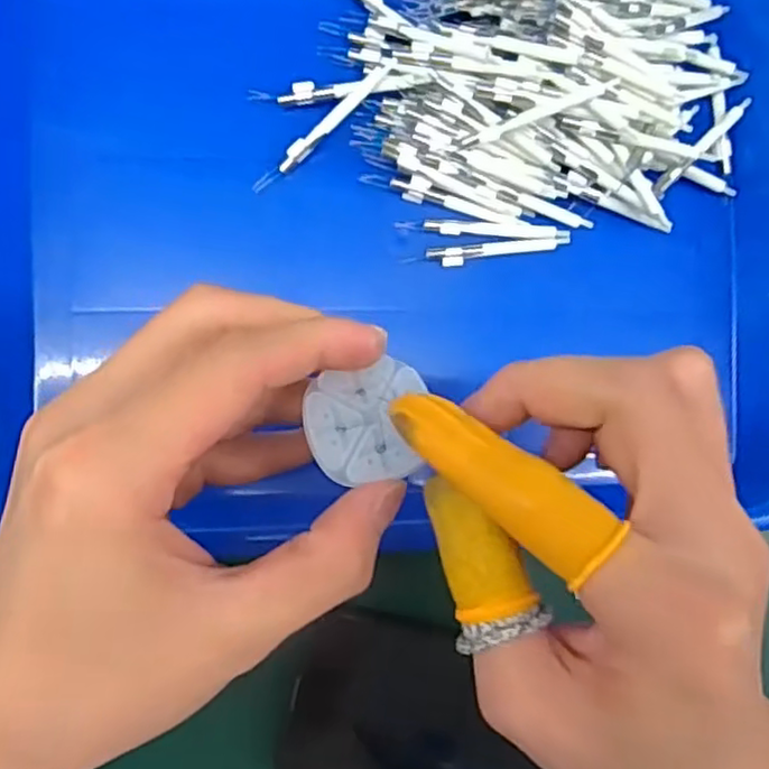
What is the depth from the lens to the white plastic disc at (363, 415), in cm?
20.1
